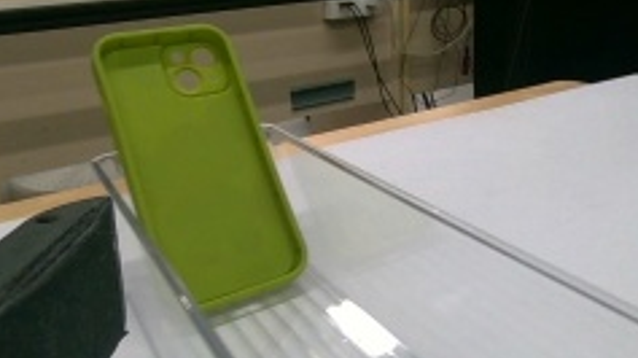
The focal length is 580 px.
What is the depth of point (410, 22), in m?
1.746
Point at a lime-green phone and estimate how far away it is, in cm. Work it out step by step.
Pixel: (200, 168)
Endpoints: (149, 32), (247, 300)
Size in the image = sqrt((247 - 149)^2 + (300 - 32)^2) = 285 px
Physical size: about 15.4 cm
Distance = focal length * physical size / size in the image = 580 * 15.4 / 285 = 31.3 cm
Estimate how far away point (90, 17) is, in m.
1.048
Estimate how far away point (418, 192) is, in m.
0.416
